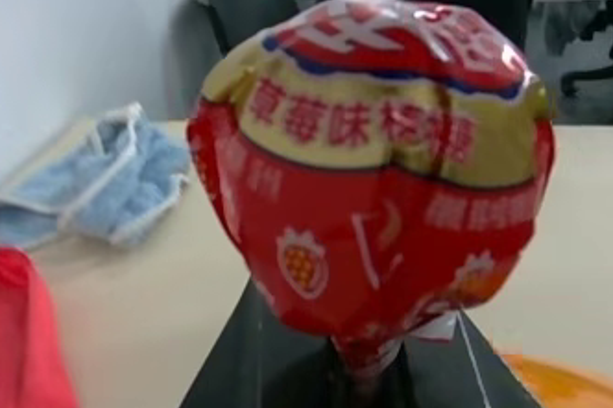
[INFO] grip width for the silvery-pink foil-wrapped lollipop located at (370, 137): 0.030 meters
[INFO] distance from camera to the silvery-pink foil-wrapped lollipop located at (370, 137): 0.058 meters
